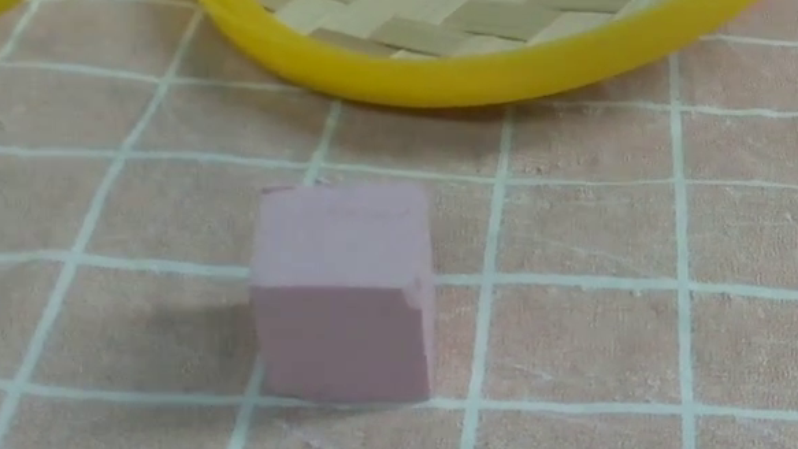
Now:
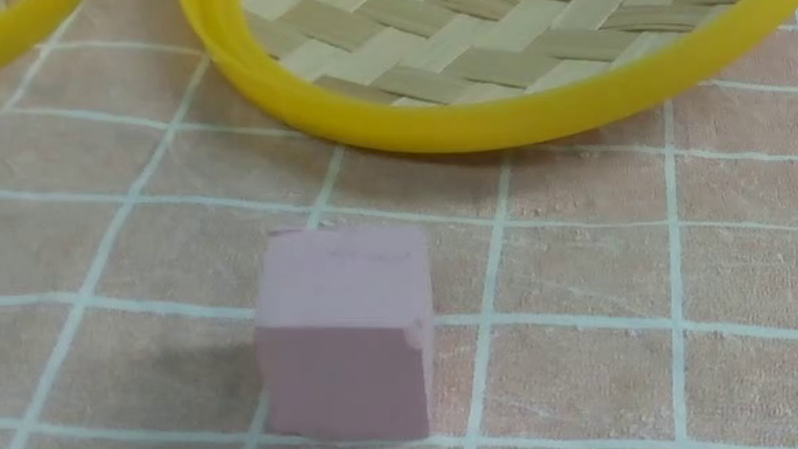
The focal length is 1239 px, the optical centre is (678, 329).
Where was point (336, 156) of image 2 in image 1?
[333, 111]
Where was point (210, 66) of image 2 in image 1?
[203, 18]
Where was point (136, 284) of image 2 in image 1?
[128, 241]
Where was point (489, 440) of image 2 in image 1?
[491, 403]
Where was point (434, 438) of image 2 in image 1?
[435, 401]
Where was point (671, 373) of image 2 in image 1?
[677, 334]
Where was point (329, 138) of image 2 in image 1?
[326, 93]
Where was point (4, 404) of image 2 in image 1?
out of view
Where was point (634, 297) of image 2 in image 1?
[639, 257]
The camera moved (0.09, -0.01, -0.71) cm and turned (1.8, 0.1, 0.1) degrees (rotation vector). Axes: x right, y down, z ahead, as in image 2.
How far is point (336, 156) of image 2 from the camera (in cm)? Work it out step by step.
Match in image 1: (333, 111)
Lens distortion: small
Corrected for the turn = (333, 111) rotated by (-1.8, -0.1, -0.1) degrees = (332, 151)
Parallax in y = 151 − 156 = -5 px, too small to triangulate
Depth ≈ 35.3 cm
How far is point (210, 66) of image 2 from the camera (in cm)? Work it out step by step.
Match in image 1: (203, 18)
Lens distortion: small
Corrected for the turn = (203, 18) rotated by (-1.8, -0.1, -0.1) degrees = (204, 60)
Parallax in x = 204 − 210 = -6 px, too small to triangulate
Depth ≈ 38.3 cm
